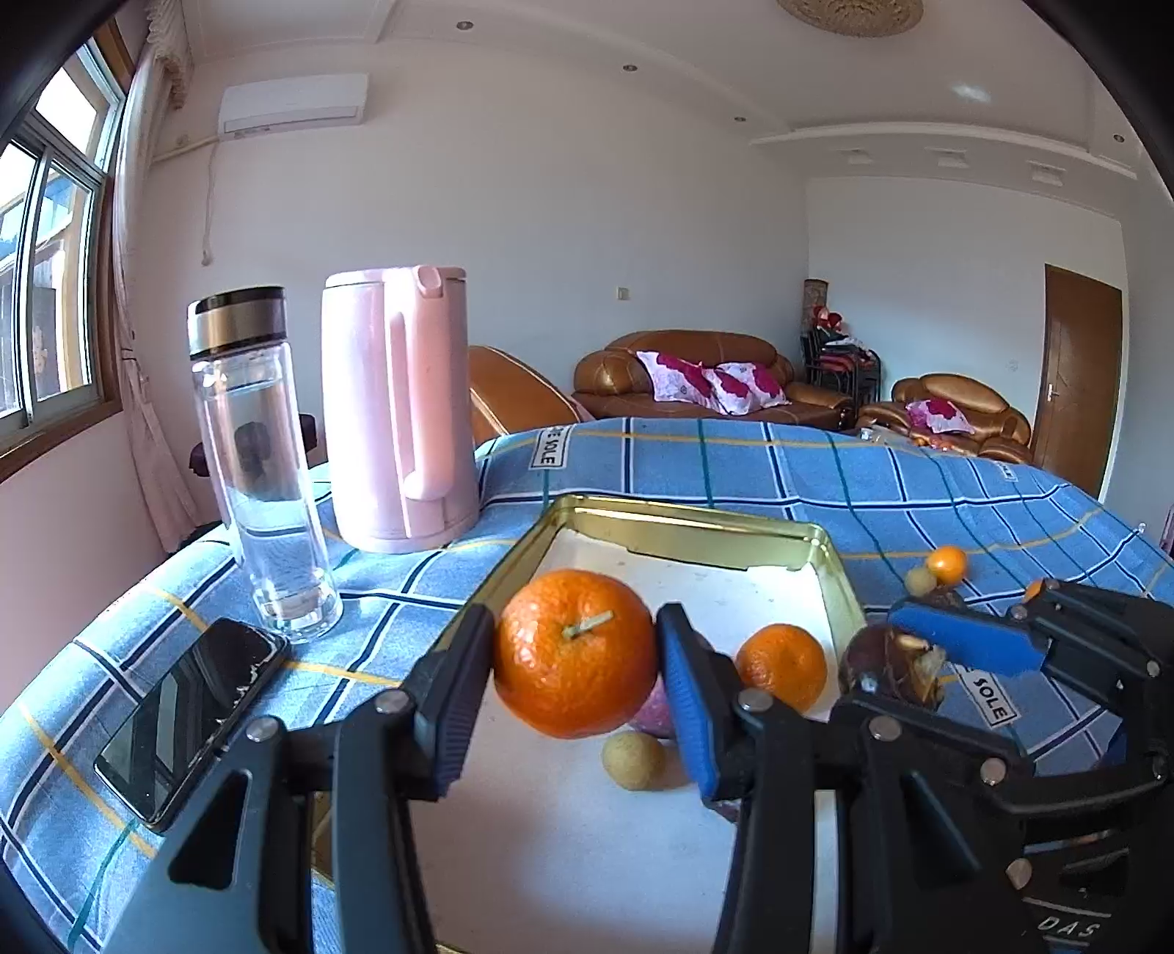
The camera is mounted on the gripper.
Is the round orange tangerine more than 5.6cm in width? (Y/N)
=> N.
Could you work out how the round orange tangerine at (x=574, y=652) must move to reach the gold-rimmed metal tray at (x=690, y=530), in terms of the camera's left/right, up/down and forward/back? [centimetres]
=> right: 8.3, up: 1.4, forward: 21.3
